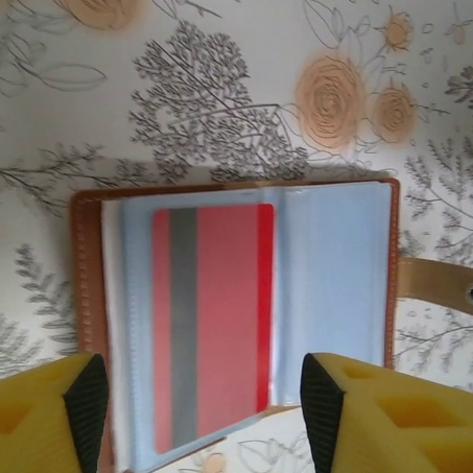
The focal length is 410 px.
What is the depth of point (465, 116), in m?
0.224
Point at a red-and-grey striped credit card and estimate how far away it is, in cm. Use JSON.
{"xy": [212, 251], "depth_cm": 14.4}
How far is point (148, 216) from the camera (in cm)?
12.8
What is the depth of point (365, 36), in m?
0.185
